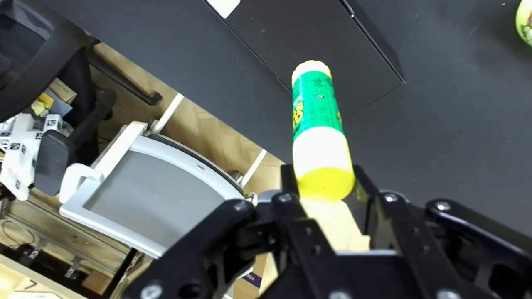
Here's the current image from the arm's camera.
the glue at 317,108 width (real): 3 centimetres
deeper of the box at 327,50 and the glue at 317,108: the box
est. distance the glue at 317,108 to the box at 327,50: 15 centimetres
